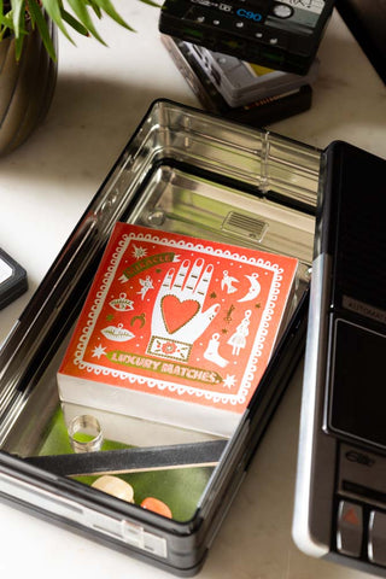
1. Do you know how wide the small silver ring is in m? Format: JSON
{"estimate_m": 0.020}
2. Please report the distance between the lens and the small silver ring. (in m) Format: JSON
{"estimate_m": 0.753}
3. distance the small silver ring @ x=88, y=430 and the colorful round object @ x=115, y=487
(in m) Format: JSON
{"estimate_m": 0.039}
